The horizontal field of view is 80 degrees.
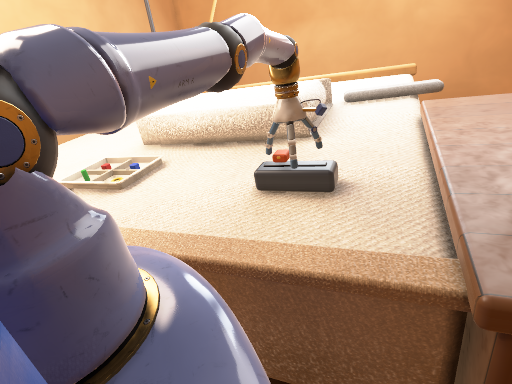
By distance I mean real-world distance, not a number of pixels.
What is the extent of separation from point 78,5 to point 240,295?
280.1 centimetres

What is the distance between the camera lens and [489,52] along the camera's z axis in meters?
2.670

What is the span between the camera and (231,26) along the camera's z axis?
1.485 ft

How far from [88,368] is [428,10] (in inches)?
134.61

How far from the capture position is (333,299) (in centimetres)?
62.2

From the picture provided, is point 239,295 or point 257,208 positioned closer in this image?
point 239,295

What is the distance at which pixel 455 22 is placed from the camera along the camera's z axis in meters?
2.660

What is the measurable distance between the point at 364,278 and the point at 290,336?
30.6 cm

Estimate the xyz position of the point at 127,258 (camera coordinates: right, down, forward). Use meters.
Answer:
(-0.106, 0.055, 0.254)

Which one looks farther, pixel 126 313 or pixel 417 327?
pixel 417 327

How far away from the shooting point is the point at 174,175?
1.201m

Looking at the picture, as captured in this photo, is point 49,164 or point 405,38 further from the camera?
point 405,38

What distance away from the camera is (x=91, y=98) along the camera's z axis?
22.3 centimetres

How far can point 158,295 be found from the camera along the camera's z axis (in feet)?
0.920

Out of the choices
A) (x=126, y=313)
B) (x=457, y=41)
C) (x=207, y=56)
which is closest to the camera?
(x=126, y=313)

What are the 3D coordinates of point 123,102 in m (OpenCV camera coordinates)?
(-0.108, -0.073, 0.251)

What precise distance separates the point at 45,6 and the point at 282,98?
2.425m

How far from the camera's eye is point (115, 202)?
41.73 inches

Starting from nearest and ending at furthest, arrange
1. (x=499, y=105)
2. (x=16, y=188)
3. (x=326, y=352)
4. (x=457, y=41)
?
(x=16, y=188)
(x=326, y=352)
(x=499, y=105)
(x=457, y=41)

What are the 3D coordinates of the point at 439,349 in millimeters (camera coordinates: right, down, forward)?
(349, 299, 584)

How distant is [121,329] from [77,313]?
0.136 ft

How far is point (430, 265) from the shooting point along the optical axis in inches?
20.35

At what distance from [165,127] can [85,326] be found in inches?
56.38
